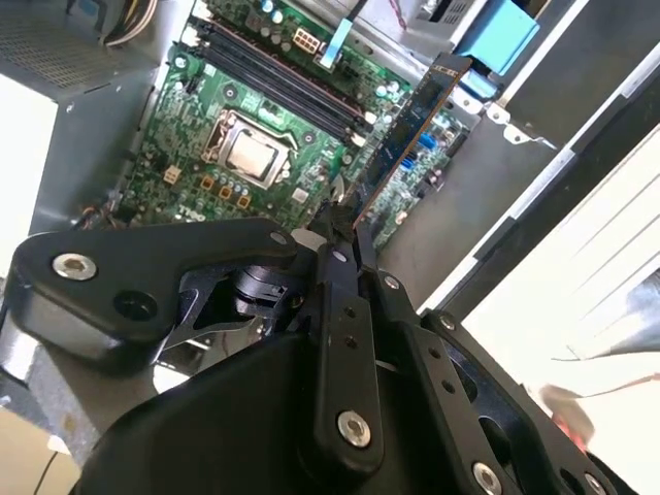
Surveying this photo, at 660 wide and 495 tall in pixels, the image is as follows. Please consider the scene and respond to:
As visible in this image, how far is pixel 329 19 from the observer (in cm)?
32.2

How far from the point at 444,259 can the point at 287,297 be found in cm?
20.7

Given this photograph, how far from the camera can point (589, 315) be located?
484 millimetres

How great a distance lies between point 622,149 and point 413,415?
0.20m

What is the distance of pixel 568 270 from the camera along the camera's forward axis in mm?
450

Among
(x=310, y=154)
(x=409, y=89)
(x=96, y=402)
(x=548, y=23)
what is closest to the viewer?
(x=96, y=402)

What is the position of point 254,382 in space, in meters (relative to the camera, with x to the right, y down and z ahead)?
(-0.013, 0.024, 0.073)

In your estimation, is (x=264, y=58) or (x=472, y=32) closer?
(x=472, y=32)

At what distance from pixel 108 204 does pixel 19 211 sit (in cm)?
14.2

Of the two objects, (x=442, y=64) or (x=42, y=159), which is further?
(x=42, y=159)

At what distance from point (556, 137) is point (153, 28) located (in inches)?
11.99

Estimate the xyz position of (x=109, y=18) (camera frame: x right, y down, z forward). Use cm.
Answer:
(-17.2, -17.9, 31.6)

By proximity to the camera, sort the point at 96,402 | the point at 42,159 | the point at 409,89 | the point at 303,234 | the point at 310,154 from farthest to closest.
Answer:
the point at 310,154
the point at 409,89
the point at 42,159
the point at 303,234
the point at 96,402

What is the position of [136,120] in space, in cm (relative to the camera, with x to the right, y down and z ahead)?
(-16.4, -10.8, 34.5)

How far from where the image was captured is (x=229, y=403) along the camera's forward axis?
0.07 metres

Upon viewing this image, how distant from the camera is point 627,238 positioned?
430 millimetres

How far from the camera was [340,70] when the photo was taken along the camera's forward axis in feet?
1.07

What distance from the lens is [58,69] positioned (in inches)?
9.18

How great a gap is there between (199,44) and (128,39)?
0.05 m

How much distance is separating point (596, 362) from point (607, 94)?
777 millimetres

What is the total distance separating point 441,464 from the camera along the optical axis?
0.07 meters

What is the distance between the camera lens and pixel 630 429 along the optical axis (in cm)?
84.0

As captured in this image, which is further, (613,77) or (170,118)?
(170,118)
